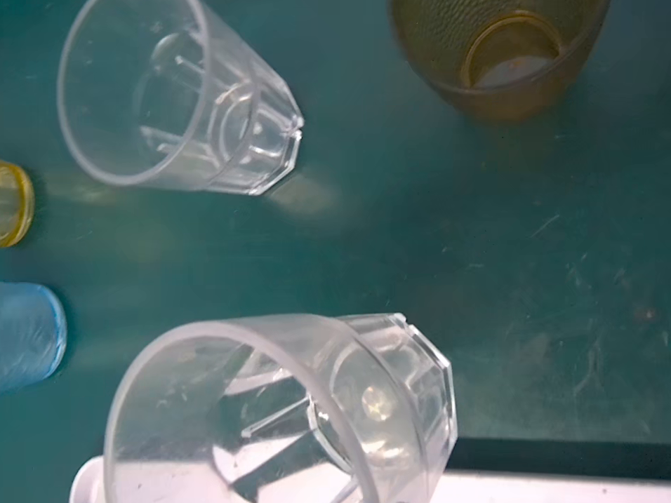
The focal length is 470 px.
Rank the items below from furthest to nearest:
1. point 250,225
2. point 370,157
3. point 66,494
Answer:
point 66,494 > point 250,225 > point 370,157

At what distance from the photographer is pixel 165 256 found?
1.017 ft

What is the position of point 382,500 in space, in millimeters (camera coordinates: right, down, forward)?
(9, 45, 89)

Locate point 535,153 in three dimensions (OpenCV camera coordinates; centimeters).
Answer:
(9.4, -4.3, 21.6)

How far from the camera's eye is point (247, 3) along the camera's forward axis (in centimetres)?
29.0

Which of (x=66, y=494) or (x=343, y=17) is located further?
(x=66, y=494)

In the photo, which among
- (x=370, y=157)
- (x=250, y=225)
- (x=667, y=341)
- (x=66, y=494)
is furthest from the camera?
(x=66, y=494)

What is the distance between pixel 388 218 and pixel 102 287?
0.209 m

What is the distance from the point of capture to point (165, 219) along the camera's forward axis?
311 mm

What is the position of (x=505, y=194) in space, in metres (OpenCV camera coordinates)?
(0.081, -0.025, 0.221)

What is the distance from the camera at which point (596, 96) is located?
0.206m

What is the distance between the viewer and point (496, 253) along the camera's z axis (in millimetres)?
221

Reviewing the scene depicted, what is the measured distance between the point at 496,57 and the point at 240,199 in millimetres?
158

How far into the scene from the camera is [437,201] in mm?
234

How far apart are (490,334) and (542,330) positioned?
0.023m

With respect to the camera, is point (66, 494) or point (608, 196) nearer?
point (608, 196)

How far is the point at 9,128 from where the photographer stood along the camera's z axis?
1.253 ft

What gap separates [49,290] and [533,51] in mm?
346

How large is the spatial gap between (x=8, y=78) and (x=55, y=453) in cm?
26.7

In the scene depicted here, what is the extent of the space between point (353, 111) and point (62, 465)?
304 millimetres

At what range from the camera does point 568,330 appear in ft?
0.675

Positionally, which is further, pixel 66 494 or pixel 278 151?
pixel 66 494

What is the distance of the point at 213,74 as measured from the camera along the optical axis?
186 mm
